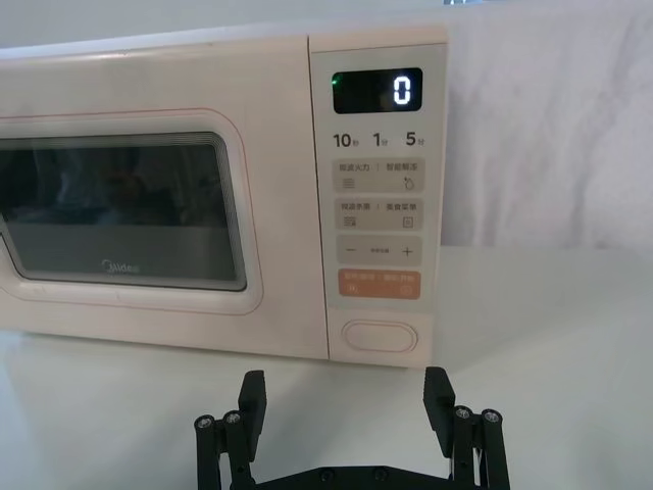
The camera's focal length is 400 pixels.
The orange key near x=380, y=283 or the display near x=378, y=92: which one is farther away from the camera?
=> That would be the orange key.
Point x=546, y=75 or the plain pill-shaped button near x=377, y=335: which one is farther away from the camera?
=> That would be point x=546, y=75.
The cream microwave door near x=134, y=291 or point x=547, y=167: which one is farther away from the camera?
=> That would be point x=547, y=167.
